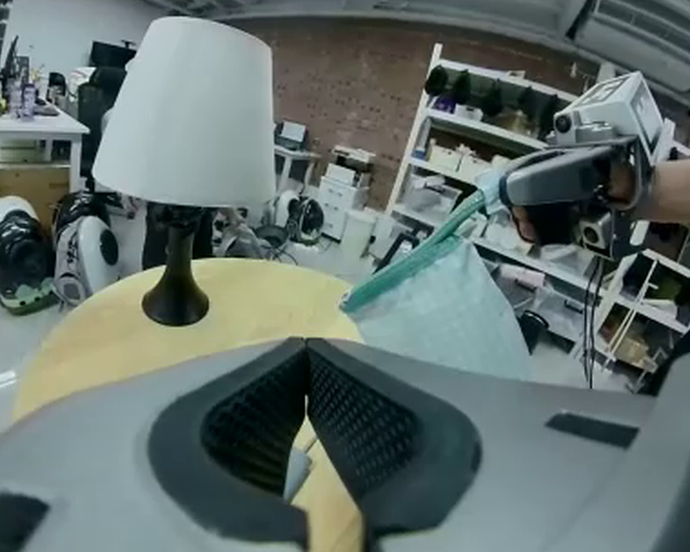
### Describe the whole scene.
A round wooden table with a white-shaded lamp stands in a workshop-like room, with gripper jaws in the foreground. On the right, a hand-held device grips a pale bluish-green piece of fabric. Behind are cluttered shelves, various equipment and a brick wall.

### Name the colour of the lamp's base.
The lamp's base is black.

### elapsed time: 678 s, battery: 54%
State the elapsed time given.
The elapsed time is 678 s.

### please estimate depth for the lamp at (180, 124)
Roughly 177 mm from the viewpoint.

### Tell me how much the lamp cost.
Can't tell from the photo.

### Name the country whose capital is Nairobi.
Kenya

